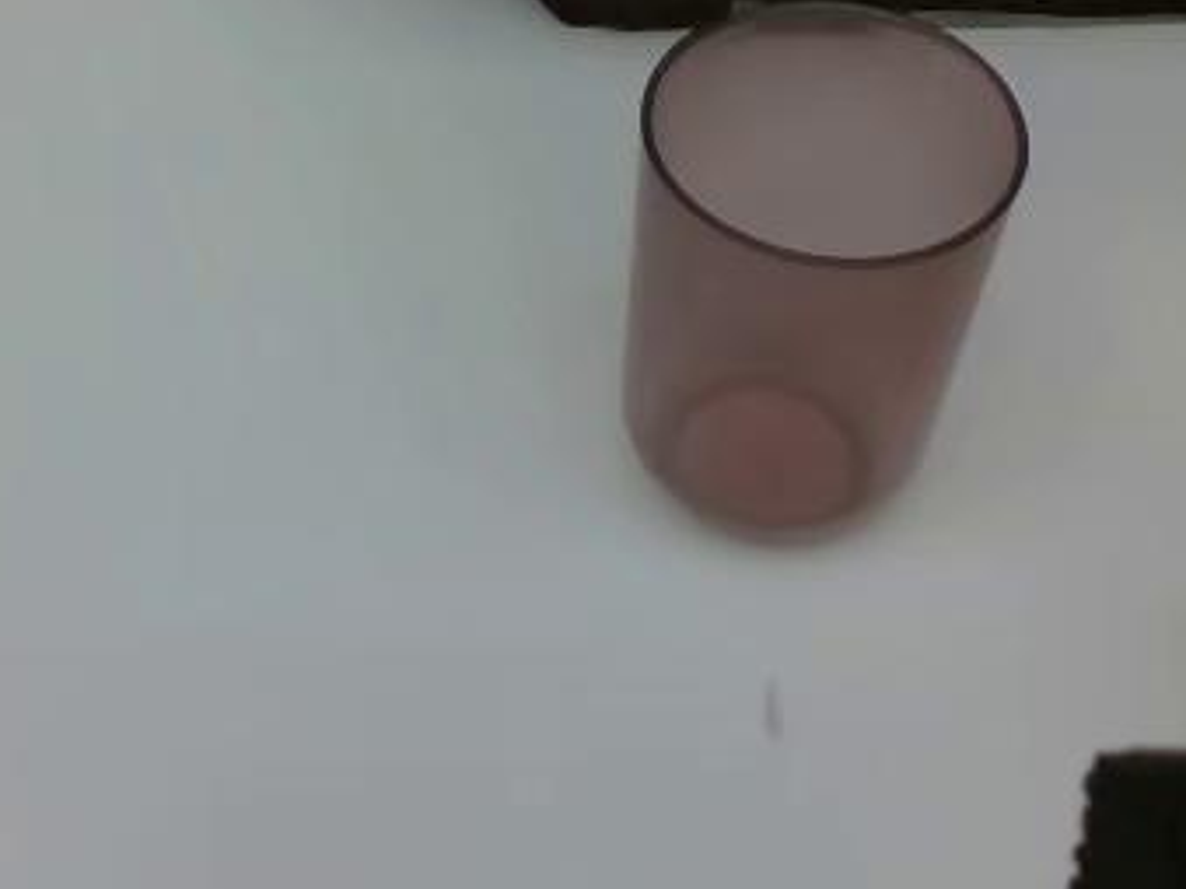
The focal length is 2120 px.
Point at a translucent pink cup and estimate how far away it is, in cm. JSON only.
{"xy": [834, 152], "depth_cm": 40.7}
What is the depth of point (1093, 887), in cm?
11.8
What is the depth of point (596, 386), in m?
0.47
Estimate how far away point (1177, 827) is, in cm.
10.8
